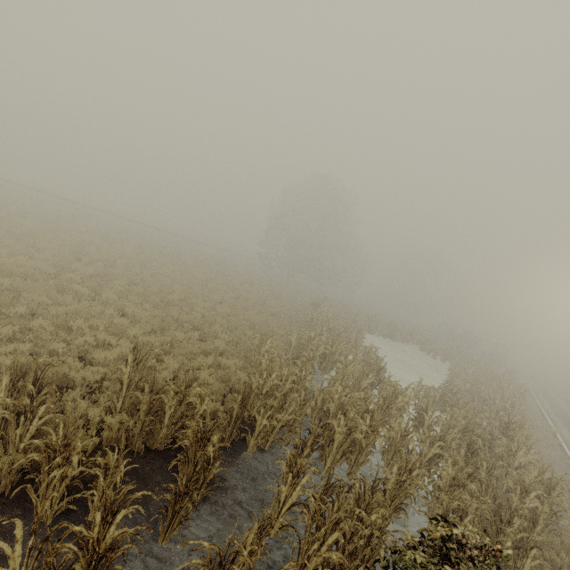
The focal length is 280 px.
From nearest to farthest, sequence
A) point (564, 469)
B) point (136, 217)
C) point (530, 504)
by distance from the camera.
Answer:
point (530, 504), point (564, 469), point (136, 217)

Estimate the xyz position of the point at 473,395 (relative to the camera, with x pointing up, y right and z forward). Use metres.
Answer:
(-6.97, 11.83, 17.91)

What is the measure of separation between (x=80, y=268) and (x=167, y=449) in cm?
1277

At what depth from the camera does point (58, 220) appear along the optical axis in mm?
23891

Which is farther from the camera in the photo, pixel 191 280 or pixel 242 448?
pixel 191 280

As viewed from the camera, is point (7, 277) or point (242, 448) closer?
point (242, 448)

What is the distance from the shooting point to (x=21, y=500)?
14.3 ft

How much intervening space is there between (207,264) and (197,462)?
84.5 feet

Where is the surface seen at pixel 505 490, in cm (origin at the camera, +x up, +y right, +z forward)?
(-672, 721, 933)

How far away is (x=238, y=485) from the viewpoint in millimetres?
6094

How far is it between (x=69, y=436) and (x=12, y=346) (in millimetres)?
4523

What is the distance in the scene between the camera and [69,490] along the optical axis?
15.5ft

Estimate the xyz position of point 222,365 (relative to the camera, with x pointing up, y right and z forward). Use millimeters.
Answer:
(-2852, -2222, 10086)

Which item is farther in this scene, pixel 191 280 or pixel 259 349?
pixel 191 280

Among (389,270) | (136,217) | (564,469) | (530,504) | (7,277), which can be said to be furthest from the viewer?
(389,270)

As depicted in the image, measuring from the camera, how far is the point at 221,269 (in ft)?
107

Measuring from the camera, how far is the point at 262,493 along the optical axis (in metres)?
6.13

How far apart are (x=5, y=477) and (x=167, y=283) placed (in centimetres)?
1454
